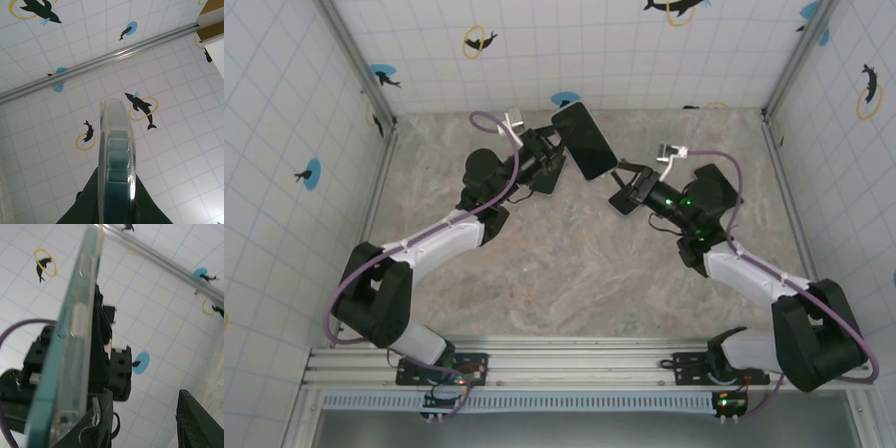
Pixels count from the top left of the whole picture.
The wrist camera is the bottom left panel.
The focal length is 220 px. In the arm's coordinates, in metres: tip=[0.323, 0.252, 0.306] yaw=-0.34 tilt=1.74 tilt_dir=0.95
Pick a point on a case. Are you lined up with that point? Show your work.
Case: at (72, 338)
Spot straight below the gripper: (145, 401)
Offset right in the picture ≈ 0.009 m, ignoring height (the point only appears left of the landing spot because of the viewpoint)
Offset up in the picture ≈ -0.001 m
Picture right, in the arm's axes = (cos(yaw), sin(yaw)) = (cos(-0.34), sin(-0.34)) = (0.943, -0.333)
Picture up, in the arm's axes = (-sin(yaw), cos(yaw)) = (0.333, 0.943)
Move = offset right · picture right + offset up · picture up = 0.009 · (0.943, -0.333) + (-0.001) · (0.333, 0.943) = (0.008, -0.004) m
Goal = tip + move = (0.323, 0.252) + (0.008, -0.004) = (0.331, 0.248) m
Distance to move = √(0.008² + (-0.004)²) = 0.009 m
Lined up (within 0.02 m)? 0.009 < 0.02, so yes
